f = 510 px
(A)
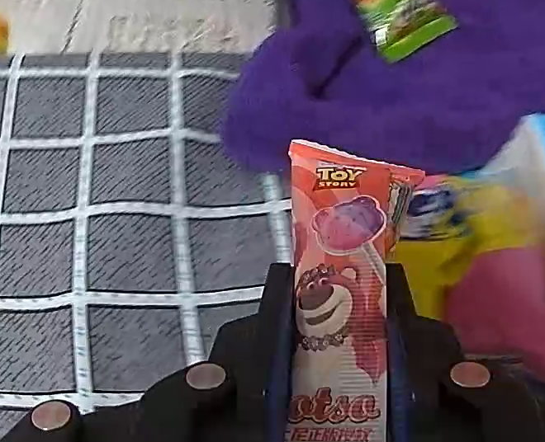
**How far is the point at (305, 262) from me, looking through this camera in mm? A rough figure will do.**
110 mm.

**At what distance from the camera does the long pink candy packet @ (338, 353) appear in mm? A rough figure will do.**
96 mm.

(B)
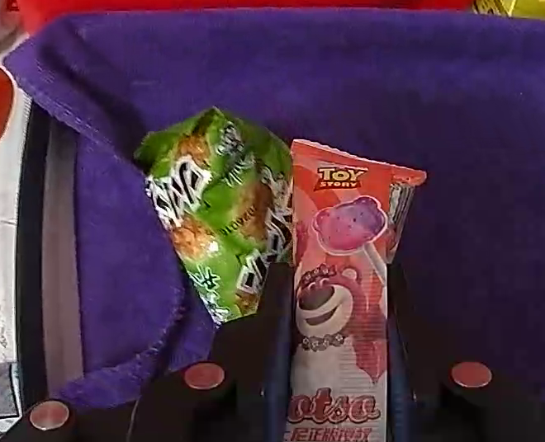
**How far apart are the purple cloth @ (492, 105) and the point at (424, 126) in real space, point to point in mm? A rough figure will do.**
43 mm.

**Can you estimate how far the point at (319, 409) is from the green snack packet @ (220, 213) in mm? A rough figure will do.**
76 mm.

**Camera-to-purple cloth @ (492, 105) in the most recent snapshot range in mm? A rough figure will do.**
231 mm.

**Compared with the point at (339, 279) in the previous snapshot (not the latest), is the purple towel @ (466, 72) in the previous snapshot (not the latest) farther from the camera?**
Yes.

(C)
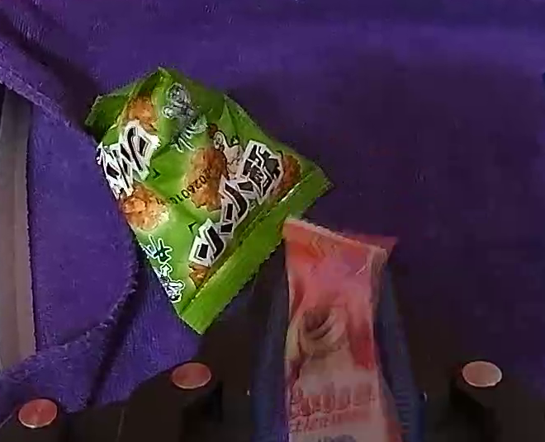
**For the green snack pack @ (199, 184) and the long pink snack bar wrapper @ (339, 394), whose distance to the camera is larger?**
The green snack pack.

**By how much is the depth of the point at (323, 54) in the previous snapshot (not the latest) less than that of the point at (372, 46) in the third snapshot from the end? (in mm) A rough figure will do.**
69 mm.

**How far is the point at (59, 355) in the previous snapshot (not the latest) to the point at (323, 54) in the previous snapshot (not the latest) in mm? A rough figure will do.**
162 mm.

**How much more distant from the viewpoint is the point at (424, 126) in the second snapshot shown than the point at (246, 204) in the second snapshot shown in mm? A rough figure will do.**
67 mm.

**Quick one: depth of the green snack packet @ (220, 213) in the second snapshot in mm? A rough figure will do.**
154 mm.

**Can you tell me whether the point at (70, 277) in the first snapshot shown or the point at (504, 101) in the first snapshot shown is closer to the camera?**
The point at (70, 277) in the first snapshot shown.

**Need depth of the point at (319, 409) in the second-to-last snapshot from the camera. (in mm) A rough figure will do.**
93 mm.

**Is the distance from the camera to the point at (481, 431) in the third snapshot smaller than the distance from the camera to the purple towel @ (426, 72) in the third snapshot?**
Yes.

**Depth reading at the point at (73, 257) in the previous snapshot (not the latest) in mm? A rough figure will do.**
176 mm.

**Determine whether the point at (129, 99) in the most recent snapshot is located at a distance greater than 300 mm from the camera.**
No.

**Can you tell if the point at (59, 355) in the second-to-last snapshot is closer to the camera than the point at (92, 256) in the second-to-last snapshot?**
Yes.

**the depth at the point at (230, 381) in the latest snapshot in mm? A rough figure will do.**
80 mm.

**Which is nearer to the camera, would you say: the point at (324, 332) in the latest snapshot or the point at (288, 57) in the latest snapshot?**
The point at (324, 332) in the latest snapshot.

